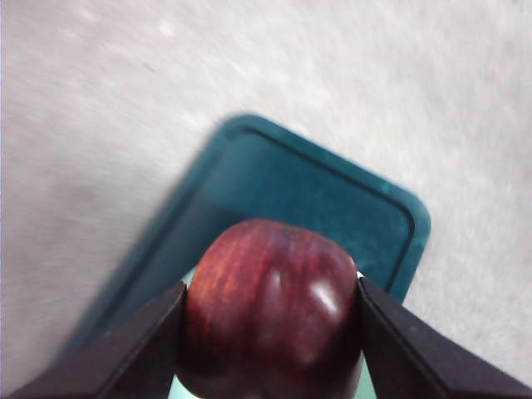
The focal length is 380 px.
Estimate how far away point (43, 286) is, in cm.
23.4
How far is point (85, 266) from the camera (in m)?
0.240
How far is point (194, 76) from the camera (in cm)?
29.6
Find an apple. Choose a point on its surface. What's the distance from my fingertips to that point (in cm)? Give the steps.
Where the fingertips would meet: at (275, 290), depth: about 12.3 cm
Apple: at (270, 332), depth: about 9.4 cm
Forward = object depth - fingertip depth = 9.4 - 12.3 = -2.9 cm
Right of the fingertips: about -0.1 cm
Down from the fingertips: about 0.3 cm
Distance = sqrt(forward^2 + right^2 + down^2) = sqrt((-2.9)^2 + (-0.1)^2 + 0.3^2) = 2.9 cm
